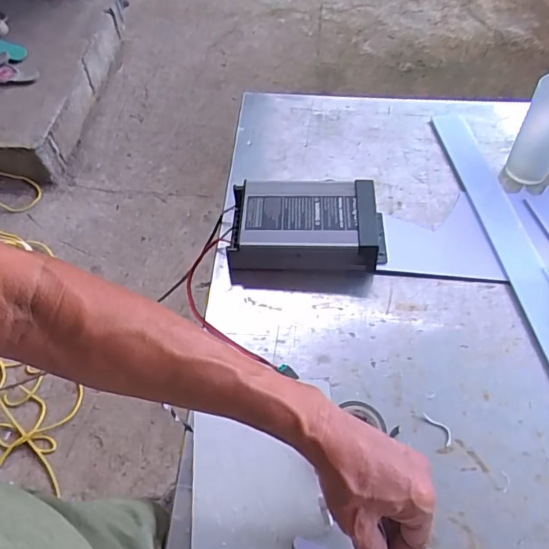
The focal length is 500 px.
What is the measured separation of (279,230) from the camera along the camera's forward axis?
0.57 meters

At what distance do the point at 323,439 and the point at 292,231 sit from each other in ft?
0.93

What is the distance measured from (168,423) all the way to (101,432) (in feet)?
0.55

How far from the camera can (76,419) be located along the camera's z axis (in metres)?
1.26

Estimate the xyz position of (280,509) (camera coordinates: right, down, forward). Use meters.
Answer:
(0.005, 0.208, 0.439)

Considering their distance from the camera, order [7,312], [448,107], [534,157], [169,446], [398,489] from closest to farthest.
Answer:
[7,312] → [398,489] → [534,157] → [448,107] → [169,446]

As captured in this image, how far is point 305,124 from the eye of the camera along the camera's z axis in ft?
2.48

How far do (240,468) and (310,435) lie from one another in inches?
5.93

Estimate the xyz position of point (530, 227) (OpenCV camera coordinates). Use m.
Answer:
(0.340, -0.063, 0.657)

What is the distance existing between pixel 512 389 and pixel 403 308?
13.9 cm

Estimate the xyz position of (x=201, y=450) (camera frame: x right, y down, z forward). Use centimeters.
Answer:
(-7.0, 16.8, 47.5)

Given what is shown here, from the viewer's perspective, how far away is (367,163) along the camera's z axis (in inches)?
28.11

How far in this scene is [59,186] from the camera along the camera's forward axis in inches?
66.68

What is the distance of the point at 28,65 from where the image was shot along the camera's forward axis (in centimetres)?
181.9

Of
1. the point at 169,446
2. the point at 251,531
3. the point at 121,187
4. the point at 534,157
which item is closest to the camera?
the point at 251,531

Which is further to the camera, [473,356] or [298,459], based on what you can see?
[473,356]

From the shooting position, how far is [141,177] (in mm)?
1763

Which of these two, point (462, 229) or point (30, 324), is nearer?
point (30, 324)

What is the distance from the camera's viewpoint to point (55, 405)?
4.181 ft

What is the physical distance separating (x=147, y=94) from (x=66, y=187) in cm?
63.8

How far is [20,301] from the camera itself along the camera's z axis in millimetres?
308

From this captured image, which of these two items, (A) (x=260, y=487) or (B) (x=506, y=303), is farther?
(B) (x=506, y=303)

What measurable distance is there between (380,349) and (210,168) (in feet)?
4.61
